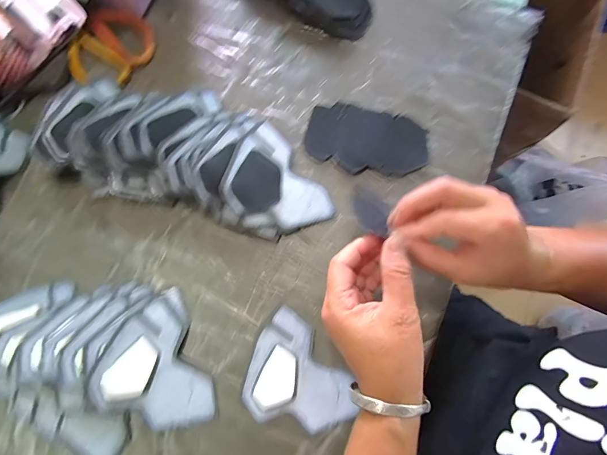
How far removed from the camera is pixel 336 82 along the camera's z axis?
41.2 cm

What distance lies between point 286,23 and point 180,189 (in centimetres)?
25.3

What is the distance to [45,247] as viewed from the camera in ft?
1.264

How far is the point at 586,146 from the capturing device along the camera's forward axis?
1.310 metres

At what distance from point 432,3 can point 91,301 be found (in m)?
0.529

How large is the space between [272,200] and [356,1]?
0.885 ft

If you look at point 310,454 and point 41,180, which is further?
point 41,180

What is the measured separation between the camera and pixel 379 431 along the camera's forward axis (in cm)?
23.1

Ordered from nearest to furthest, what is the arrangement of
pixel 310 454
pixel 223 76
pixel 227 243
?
pixel 310 454 < pixel 227 243 < pixel 223 76

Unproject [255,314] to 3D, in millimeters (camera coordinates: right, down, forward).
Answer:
(-50, 91, 359)

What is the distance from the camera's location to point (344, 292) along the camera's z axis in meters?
0.253

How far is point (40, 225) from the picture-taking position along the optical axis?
391mm

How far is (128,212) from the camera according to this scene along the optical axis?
38.7 centimetres

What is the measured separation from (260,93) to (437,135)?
21.6 cm

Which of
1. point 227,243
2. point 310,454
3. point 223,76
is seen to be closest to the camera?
point 310,454

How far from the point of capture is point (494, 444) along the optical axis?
0.229m

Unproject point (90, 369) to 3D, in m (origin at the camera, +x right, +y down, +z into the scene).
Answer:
(-0.202, 0.136, 0.328)

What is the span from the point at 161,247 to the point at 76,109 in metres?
0.178

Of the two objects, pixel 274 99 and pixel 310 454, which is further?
pixel 274 99

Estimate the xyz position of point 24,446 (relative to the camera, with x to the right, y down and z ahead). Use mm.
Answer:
(-272, 213, 336)

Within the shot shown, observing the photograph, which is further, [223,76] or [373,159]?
[223,76]

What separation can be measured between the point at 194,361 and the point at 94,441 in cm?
11.7

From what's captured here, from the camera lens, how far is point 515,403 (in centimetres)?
23.6
